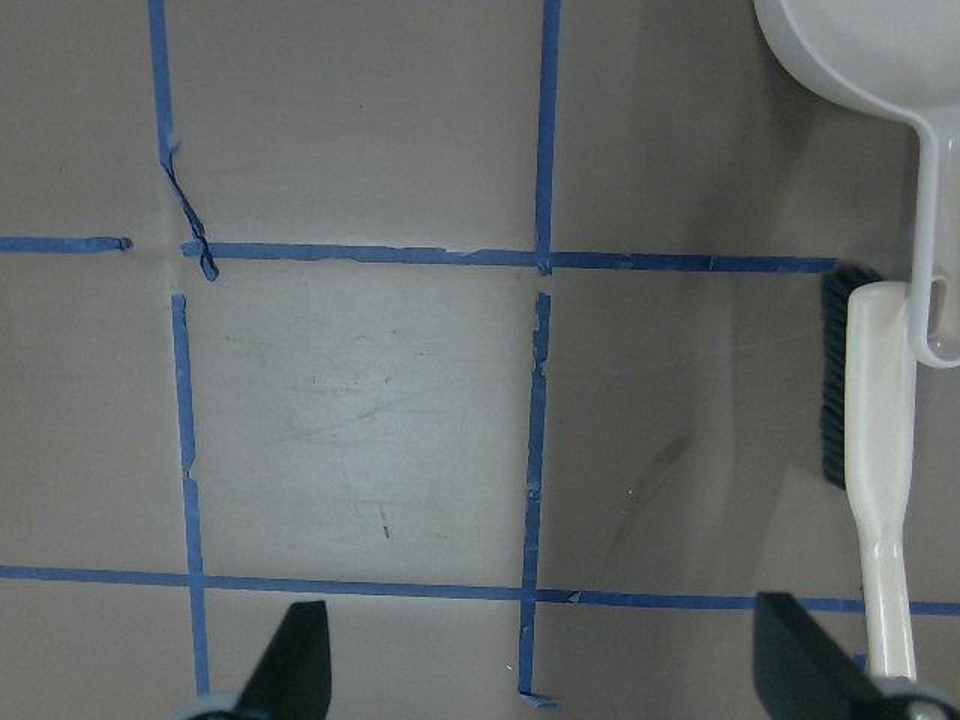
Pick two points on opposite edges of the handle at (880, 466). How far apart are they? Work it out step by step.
True size ≈ 23.3 cm
Edges: (880, 282), (880, 672)
Size in the image = 672 - 282 = 390 px
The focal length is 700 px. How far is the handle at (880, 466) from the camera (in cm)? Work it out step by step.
Depth = focal length * true size / size in the image = 700 * 23.3 / 390 = 41.8 cm
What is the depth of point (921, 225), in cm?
36.1
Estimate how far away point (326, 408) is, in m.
0.473
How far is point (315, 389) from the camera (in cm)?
47.0
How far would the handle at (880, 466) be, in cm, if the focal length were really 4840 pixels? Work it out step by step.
Depth = focal length * true size / size in the image = 4840 * 23.3 / 390 = 289.2 cm
